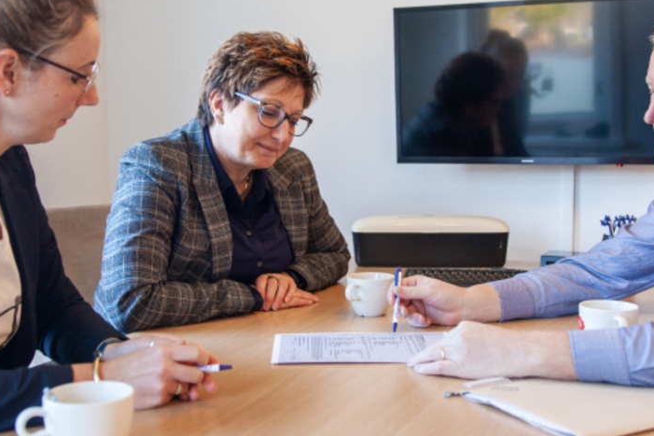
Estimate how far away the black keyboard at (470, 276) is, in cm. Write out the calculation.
Edges: (402, 271), (524, 272)
Actual size: about 27.0 cm
Size in the image = sqrt((524 - 402)^2 + (272 - 271)^2) = 122 px
Focal length: about 830 px
Distance = focal length * actual size / size in the image = 830 * 27.0 / 122 = 183.7 cm
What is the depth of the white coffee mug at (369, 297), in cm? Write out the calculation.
Edges: (344, 278), (393, 278)
Actual size: about 9.0 cm
Size in the image = 393 - 344 = 49 px
Distance = focal length * actual size / size in the image = 830 * 9.0 / 49 = 152.4 cm
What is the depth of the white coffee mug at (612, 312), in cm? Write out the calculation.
Edges: (578, 314), (638, 314)
Actual size: about 9.0 cm
Size in the image = 638 - 578 = 60 px
Distance = focal length * actual size / size in the image = 830 * 9.0 / 60 = 124.5 cm
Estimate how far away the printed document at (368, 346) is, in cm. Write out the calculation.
Edges: (273, 345), (437, 343)
Actual size: about 25.3 cm
Size in the image = sqrt((437 - 273)^2 + (345 - 343)^2) = 164 px
Distance = focal length * actual size / size in the image = 830 * 25.3 / 164 = 128.0 cm
